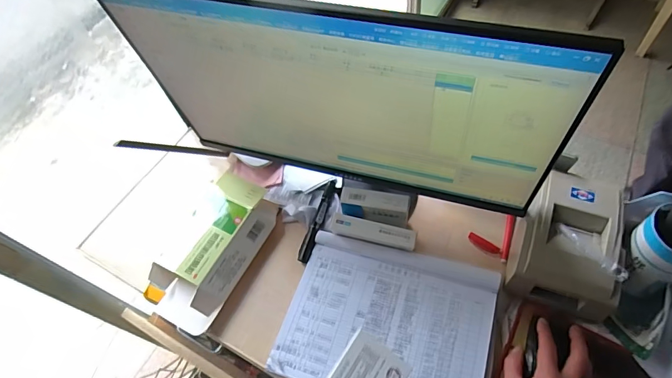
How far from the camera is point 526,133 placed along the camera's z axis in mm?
426

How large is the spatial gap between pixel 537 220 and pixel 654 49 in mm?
2064

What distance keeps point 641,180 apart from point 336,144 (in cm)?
127.2

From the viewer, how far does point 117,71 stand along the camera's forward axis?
232.6 cm

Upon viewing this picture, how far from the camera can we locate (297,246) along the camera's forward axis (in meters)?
0.675

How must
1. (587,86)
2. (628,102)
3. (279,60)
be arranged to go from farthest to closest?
(628,102) > (279,60) > (587,86)

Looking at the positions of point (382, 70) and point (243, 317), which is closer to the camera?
point (382, 70)

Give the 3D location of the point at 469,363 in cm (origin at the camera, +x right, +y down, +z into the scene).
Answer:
(17.9, 23.2, 54.6)

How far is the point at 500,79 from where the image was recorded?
0.376m

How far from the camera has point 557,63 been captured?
0.331m

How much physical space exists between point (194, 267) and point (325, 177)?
10.07 inches

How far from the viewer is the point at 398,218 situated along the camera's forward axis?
63.1cm

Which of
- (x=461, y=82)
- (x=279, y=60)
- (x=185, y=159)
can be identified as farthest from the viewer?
(x=185, y=159)

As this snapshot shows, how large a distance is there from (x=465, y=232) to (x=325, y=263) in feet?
0.753

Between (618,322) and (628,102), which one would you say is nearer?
(618,322)

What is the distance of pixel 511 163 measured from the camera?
0.481 m

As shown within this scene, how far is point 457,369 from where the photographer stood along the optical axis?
0.546 metres

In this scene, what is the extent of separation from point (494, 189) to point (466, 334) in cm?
20.4

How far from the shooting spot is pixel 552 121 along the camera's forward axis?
394 mm

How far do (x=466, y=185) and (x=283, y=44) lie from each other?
12.07 inches

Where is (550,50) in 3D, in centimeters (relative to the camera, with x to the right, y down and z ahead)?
(18.2, -11.7, 32.7)

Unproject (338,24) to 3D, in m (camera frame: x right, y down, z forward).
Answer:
(0.003, -0.159, 0.385)

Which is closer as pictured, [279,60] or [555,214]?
[279,60]
